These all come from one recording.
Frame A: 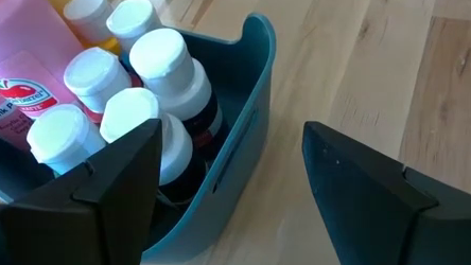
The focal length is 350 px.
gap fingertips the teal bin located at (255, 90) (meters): 0.052
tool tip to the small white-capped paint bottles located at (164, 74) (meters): 0.058
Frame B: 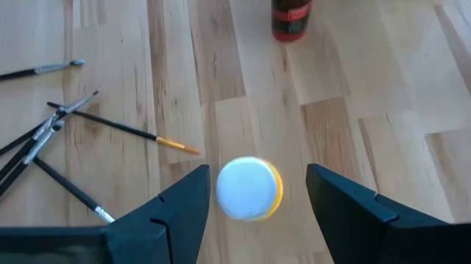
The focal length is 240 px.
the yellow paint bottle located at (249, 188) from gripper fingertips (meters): 0.011
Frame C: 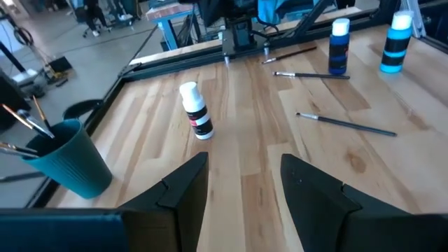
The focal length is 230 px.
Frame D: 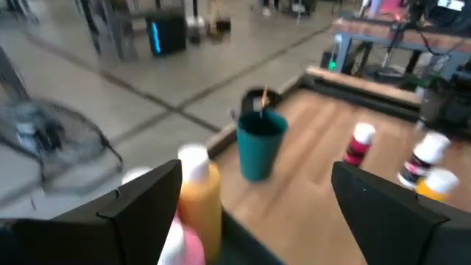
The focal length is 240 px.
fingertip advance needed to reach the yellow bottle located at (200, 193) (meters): 0.092
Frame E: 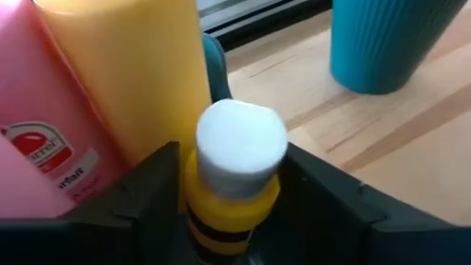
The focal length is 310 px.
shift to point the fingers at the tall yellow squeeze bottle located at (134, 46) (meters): 0.028 left; 0.042 up
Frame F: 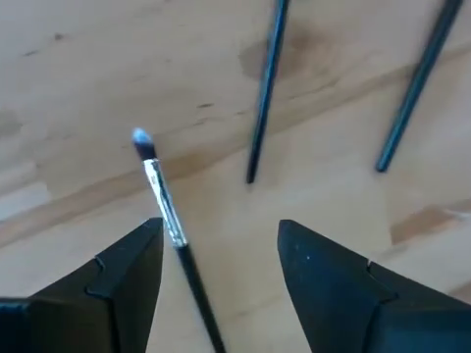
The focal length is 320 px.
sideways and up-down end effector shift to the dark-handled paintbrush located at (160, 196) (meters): 0.023 left; 0.001 up
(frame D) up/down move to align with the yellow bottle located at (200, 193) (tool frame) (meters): 0.071 down
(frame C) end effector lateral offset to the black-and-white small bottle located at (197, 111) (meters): 0.055 left
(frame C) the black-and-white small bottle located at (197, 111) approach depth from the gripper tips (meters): 0.249
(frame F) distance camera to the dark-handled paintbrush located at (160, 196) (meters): 0.139
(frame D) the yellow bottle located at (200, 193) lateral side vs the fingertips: left
